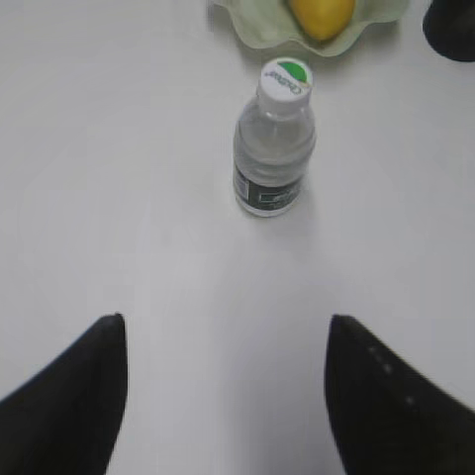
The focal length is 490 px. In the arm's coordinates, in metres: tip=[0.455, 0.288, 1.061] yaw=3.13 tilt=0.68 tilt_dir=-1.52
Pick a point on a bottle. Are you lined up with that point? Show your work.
Bottle: pixel (273, 152)
Spot straight below the gripper: (233, 372)
Offset right in the image ≈ 0.028 m
Offset up in the image ≈ 0.139 m
Image right, in the arm's axes = (cos(yaw), sin(yaw)) = (cos(3.13), sin(3.13)) = (-1.000, 0.012)
Image up, in the arm's axes = (-sin(yaw), cos(yaw)) = (-0.012, -1.000)
Move = offset right × image right + offset up × image up = 0.028 × (-1.000, 0.012) + 0.139 × (-0.012, -1.000) = (-0.030, -0.139) m
Goal = tip + move = (0.455, 0.288) + (-0.030, -0.139) = (0.425, 0.149) m
Length of the move = √((-0.030)² + (-0.139)²) = 0.142 m
Lined up (within 0.02 m)? 0.142 ≥ 0.02, so no
